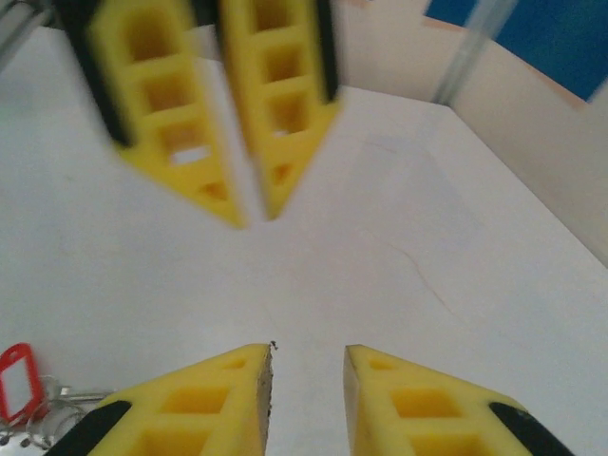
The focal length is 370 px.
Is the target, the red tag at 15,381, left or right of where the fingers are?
Left.
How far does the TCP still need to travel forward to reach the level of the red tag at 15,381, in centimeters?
7.3 centimeters.
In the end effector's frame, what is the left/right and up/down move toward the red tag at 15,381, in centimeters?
15.9 centimeters left / 9.4 centimeters down.
